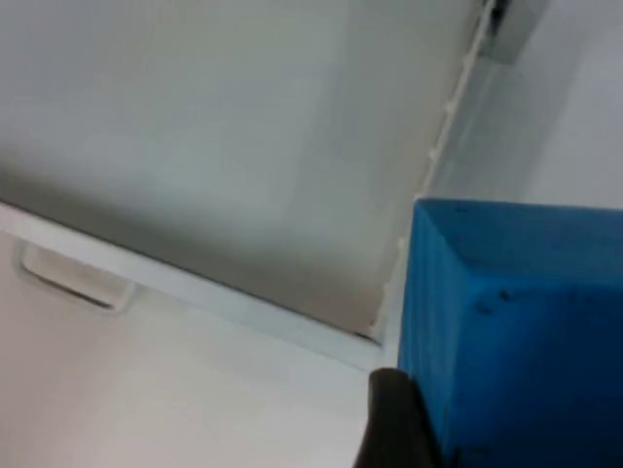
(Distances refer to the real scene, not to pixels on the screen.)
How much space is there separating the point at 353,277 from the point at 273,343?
0.056 m

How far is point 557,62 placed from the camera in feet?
1.034

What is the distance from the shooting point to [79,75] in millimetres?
344

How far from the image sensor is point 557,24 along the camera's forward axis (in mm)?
317

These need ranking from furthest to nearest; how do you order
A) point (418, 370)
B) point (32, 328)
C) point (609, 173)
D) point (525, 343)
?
point (32, 328), point (609, 173), point (418, 370), point (525, 343)

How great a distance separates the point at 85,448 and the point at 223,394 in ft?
0.263

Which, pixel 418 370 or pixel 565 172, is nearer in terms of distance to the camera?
pixel 418 370

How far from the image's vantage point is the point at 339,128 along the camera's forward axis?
0.324 metres

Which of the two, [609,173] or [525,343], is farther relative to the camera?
[609,173]

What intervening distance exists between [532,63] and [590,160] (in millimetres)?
59

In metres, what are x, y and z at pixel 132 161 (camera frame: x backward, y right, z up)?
(-0.335, -0.100, 0.050)

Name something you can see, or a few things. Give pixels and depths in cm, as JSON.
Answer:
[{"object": "blue block", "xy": [516, 323], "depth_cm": 7.9}]

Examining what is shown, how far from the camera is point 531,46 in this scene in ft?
1.041

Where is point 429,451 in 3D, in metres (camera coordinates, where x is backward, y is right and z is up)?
(-0.085, 0.017, -0.028)

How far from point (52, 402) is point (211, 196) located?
0.463 feet

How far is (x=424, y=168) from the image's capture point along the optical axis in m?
0.317

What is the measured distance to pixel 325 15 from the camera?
33.2cm

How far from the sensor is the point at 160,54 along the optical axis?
1.116 ft
